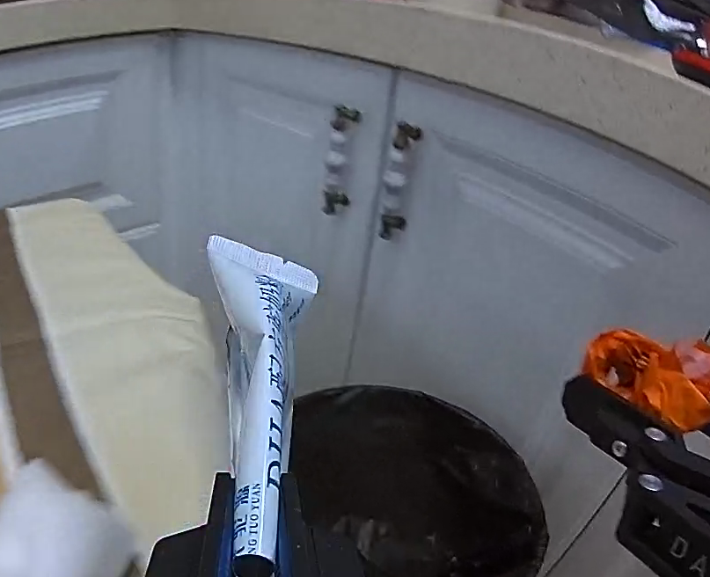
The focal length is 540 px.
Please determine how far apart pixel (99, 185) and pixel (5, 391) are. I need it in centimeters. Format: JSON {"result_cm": 59.1}
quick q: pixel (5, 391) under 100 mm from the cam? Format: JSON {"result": false}
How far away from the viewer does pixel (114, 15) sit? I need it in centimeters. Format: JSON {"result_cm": 60.6}
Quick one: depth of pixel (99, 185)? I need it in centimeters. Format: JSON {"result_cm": 73.0}
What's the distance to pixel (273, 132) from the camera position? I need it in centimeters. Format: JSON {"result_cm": 63.2}
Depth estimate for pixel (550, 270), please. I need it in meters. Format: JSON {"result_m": 0.443}
